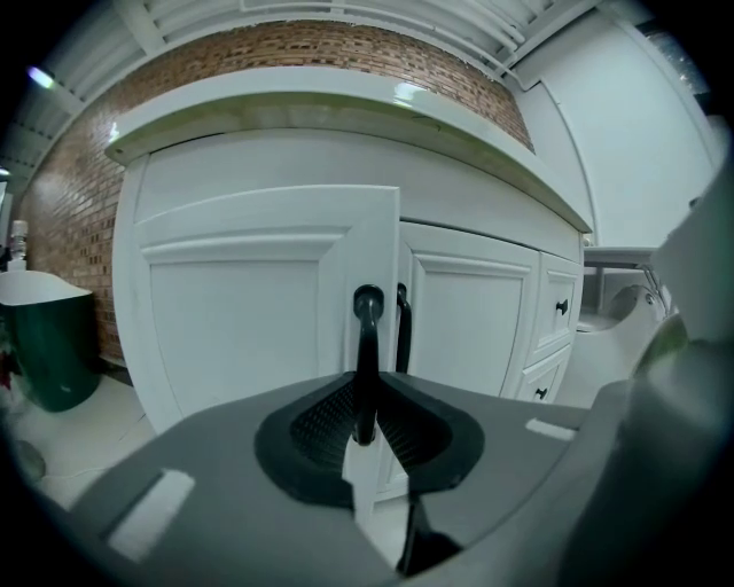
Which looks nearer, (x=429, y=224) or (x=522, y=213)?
(x=429, y=224)

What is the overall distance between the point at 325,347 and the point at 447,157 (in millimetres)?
253

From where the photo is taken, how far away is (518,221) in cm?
20.7

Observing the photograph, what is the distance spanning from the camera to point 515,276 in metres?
0.22

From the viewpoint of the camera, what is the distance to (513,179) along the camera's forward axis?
0.604ft

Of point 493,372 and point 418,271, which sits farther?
point 493,372

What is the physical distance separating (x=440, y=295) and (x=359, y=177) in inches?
6.02

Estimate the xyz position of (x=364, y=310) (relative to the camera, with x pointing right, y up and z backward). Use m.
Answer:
(-0.003, -0.013, -0.111)

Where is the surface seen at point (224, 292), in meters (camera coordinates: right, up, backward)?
(-0.141, -0.003, -0.141)

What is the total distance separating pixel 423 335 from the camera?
7.46 inches

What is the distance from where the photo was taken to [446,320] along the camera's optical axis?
0.20 m

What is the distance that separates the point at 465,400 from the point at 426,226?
0.16 metres

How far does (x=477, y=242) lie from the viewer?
19.1 centimetres

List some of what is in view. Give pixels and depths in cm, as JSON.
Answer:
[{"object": "ajar cabinet door", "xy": [243, 328], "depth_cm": 14.5}]

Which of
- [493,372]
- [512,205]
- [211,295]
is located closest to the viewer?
[211,295]

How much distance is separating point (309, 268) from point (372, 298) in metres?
0.07

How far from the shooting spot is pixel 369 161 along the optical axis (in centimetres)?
15.2

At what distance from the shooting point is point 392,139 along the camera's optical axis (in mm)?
152
